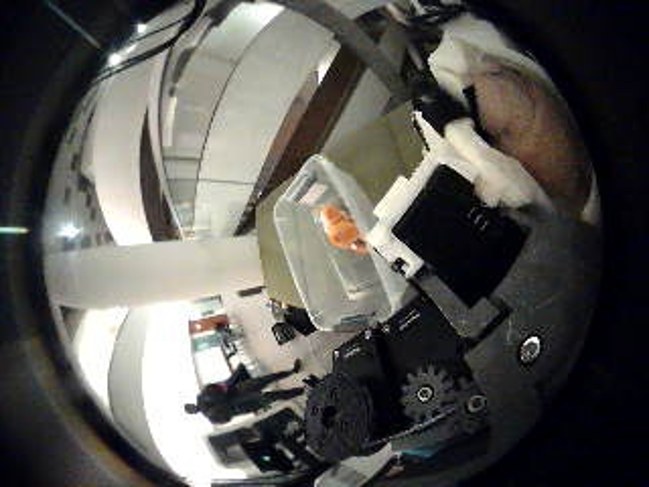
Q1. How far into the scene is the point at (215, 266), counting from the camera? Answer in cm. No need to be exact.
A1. 112 cm

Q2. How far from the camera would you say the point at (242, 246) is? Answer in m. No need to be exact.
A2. 1.34 m

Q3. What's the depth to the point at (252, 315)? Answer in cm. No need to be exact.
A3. 304 cm

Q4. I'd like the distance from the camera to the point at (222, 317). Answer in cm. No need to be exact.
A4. 548 cm

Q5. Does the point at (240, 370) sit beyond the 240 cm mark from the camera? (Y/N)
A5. N

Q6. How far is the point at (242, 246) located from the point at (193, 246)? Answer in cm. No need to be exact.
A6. 44 cm

